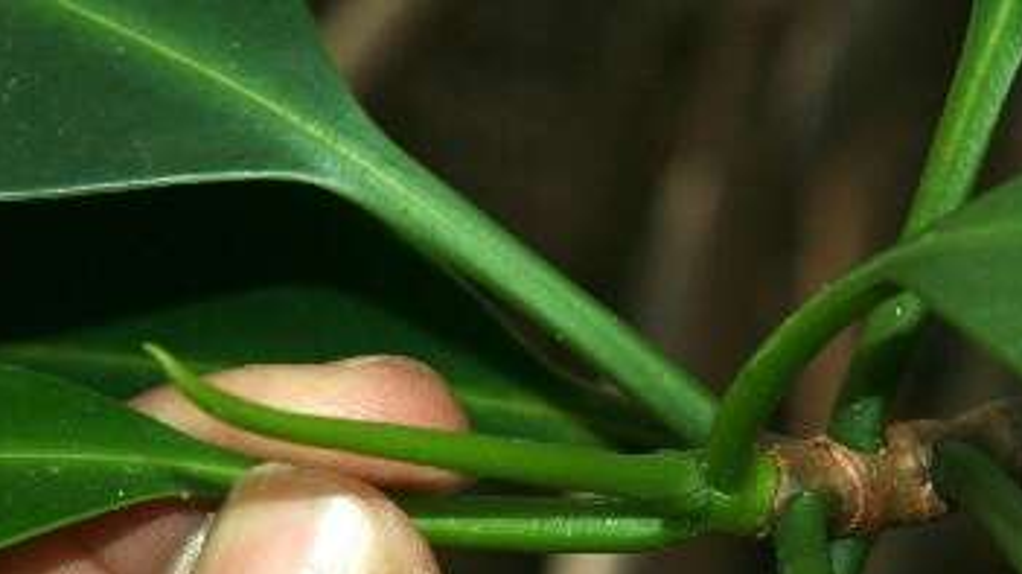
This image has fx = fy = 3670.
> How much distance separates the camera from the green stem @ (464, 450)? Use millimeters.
The depth is 221 mm.
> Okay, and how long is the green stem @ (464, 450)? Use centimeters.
Best guess, 3.5 cm.
